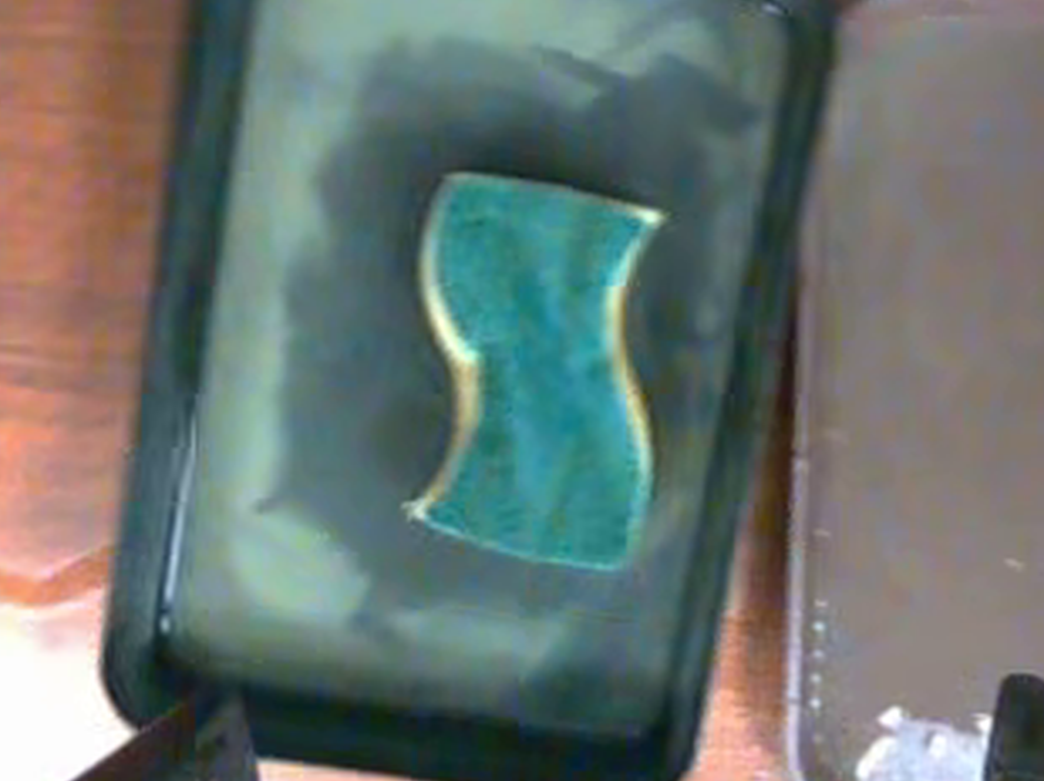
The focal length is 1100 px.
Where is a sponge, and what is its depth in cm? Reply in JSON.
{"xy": [533, 247], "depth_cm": 33.8}
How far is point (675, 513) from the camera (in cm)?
37.2
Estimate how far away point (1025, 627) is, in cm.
38.3
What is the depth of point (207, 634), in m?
0.369
